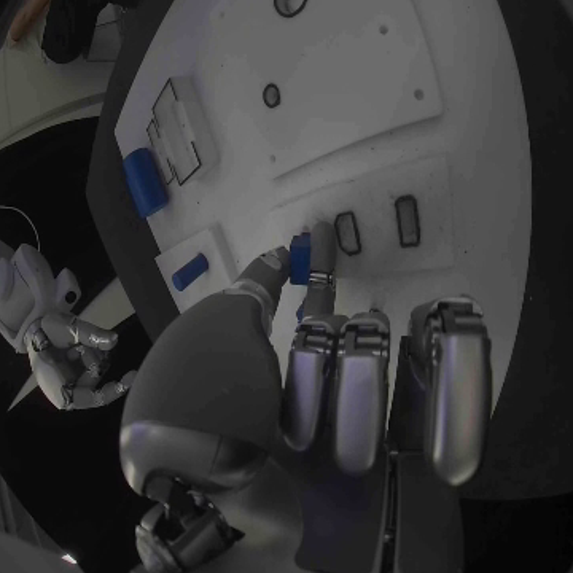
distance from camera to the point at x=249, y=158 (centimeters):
15.3
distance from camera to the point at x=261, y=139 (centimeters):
13.3
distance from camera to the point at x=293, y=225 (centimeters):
15.1
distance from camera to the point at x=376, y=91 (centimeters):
8.9
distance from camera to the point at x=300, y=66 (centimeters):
9.9
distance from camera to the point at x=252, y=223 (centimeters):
18.0
